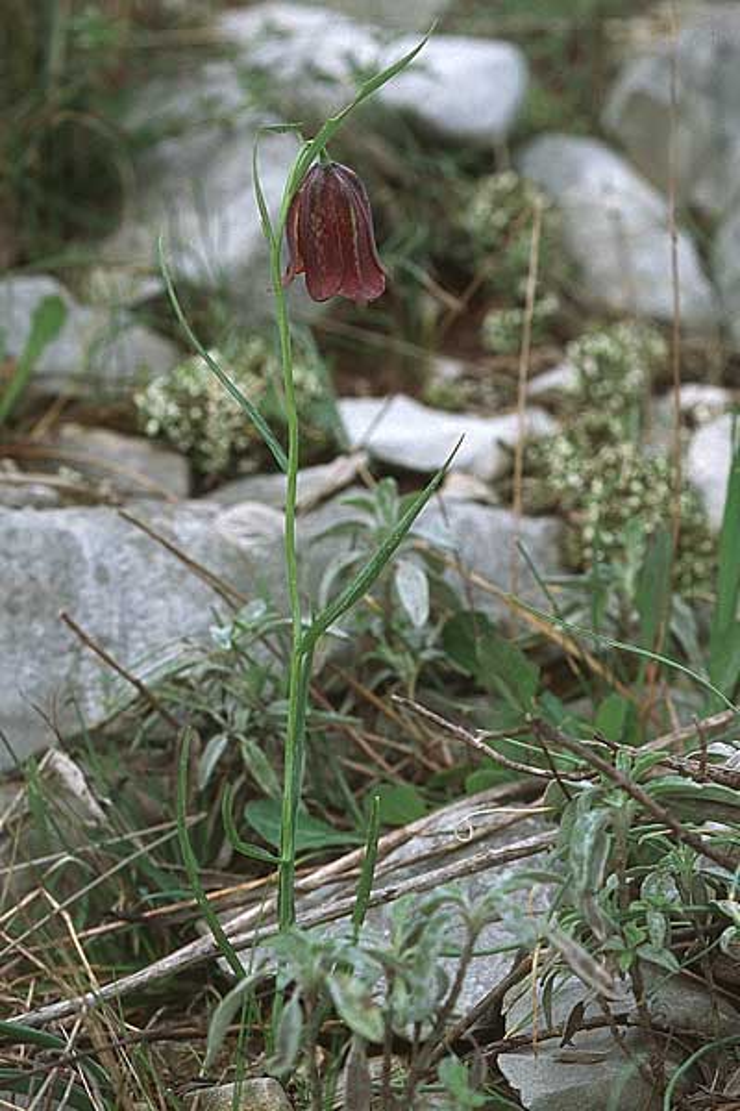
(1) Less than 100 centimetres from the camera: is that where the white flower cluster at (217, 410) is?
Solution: Yes.
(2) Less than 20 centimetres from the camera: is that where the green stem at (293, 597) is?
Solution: No.
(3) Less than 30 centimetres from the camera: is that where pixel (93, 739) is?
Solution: No.
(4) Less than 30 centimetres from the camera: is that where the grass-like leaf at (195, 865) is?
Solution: No.
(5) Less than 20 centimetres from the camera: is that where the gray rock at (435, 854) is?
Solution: No.
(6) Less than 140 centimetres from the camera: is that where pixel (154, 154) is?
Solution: Yes.
